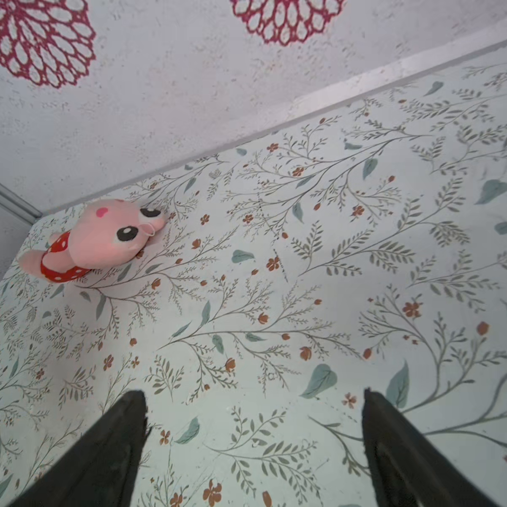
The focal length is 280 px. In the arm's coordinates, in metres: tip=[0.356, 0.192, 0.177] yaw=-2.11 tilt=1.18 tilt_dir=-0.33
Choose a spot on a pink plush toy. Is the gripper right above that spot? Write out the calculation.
Pink plush toy: at (114, 227)
Going straight down, the gripper lands at: (350, 448)
Gap right in the picture ≈ -0.247 m
Gap up in the picture ≈ 0.236 m
Picture right, in the arm's axes = (cos(yaw), sin(yaw)) = (cos(-2.11), sin(-2.11)) = (-0.513, -0.858)
Picture up, in the arm's axes = (-sin(yaw), cos(yaw)) = (0.858, -0.513)
Move = gap right × picture right + gap up × picture up = -0.247 × (-0.513, -0.858) + 0.236 × (0.858, -0.513) = (0.329, 0.091) m
New position = tip + move = (0.356, 0.192) + (0.329, 0.091) = (0.685, 0.283) m
Distance to move = √(0.329² + 0.091²) = 0.341 m
Lined up (within 0.02 m)? 0.341 ≥ 0.02, so no
